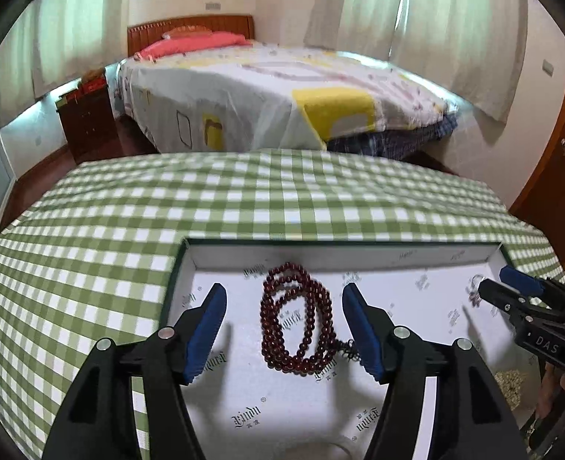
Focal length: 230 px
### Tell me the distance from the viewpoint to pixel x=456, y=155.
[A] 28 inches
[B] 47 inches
B

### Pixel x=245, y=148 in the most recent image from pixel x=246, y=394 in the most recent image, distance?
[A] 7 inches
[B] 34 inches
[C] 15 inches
C

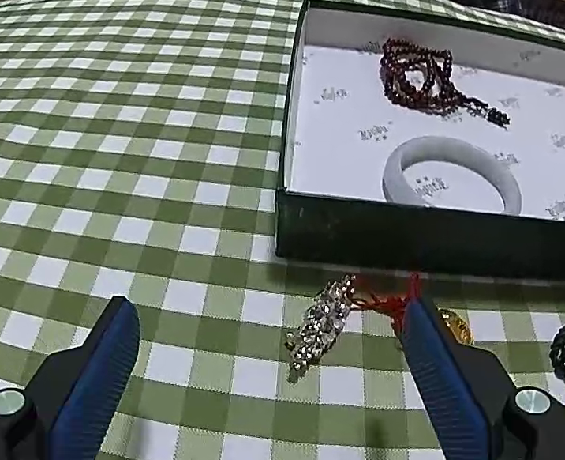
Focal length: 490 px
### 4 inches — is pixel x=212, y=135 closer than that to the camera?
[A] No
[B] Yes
A

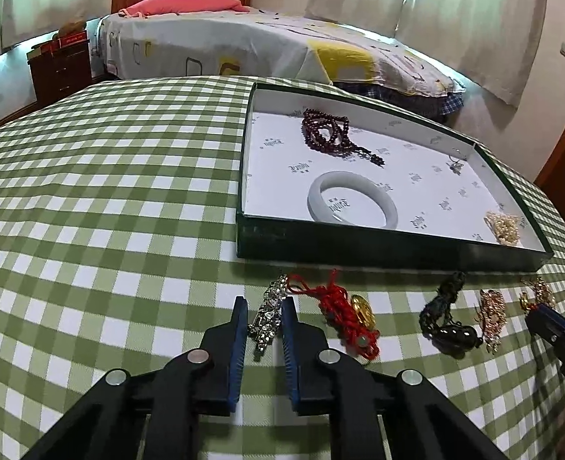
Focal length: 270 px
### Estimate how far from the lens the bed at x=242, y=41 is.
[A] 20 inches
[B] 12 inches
A

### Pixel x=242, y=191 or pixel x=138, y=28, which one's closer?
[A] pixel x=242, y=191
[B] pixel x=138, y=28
A

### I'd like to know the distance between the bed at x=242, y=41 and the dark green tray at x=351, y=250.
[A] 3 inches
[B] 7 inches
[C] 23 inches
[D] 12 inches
C

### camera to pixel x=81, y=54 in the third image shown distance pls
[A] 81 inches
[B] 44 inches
B

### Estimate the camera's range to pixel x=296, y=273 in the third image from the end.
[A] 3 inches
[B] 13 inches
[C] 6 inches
C

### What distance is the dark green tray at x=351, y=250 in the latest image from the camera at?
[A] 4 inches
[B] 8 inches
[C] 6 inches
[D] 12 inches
C

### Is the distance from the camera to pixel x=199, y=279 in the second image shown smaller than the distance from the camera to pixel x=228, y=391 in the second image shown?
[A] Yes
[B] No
B

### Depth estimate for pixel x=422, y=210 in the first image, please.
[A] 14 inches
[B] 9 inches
B

